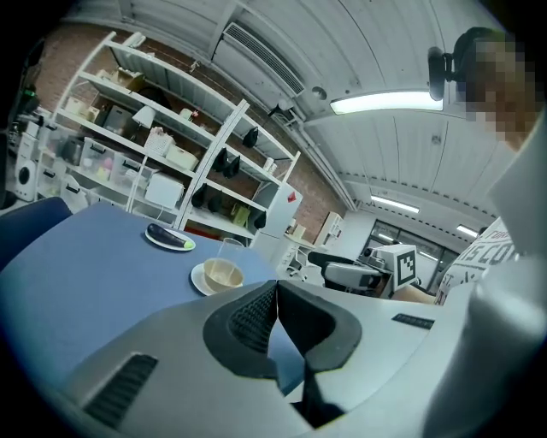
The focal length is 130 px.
Guess how far the eggplant plate @ (170, 238) is from the lens. No need to be exact. Write numbers in words. thirty-five centimetres
Depth to point (326, 117), please. No need to be exact. Write numbers in words. one hundred sixty-one centimetres
Relative to the camera, is point (252, 192) nearer than point (272, 152)? no
is point (314, 101) more distant from the lens than point (391, 222) no
distance camera point (175, 239)
No need to be exact. Write numbers in words. thirty-six centimetres
